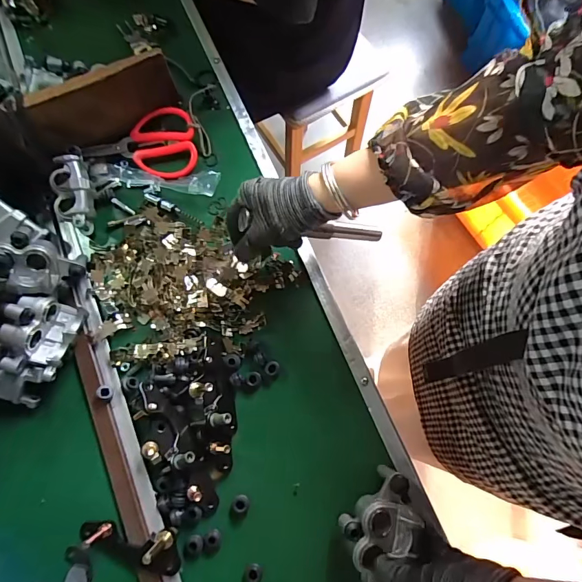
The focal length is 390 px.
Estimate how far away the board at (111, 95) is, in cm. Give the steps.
Endpoints: (34, 130), (173, 78)
True span ≈ 18.6 cm
Apparent span = √((173 − 34)² + (130 − 78)²) = 148 px
Depth = focal length × true span ÷ apparent span = 390 × 18.6 ÷ 148 = 49.0 cm
